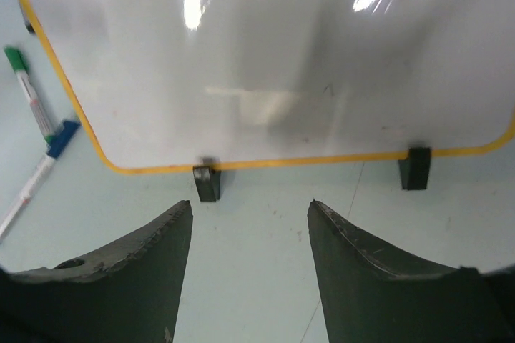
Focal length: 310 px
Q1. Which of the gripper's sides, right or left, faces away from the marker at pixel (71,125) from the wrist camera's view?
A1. right

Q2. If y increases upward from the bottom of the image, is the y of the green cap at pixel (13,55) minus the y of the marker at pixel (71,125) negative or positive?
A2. positive

